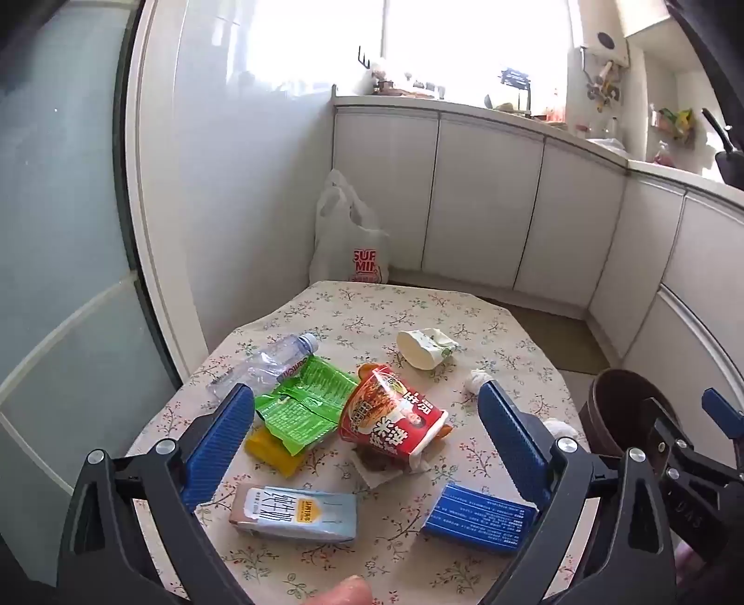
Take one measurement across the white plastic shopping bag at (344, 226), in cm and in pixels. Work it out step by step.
Real size: about 22.7 cm
Opposite edges: (315, 226), (379, 228)
Size in pixels = sqrt((379 - 315)^2 + (228 - 226)^2) = 64 px
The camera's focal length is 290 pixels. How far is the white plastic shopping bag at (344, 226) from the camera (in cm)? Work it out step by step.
Depth = focal length * real size / size in pixels = 290 * 22.7 / 64 = 102.9 cm
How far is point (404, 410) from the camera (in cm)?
24.2
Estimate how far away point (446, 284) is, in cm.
117.3
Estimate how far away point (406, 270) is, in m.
1.191
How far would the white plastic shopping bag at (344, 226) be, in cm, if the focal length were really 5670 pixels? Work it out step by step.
Depth = focal length * real size / size in pixels = 5670 * 22.7 / 64 = 2011.1 cm
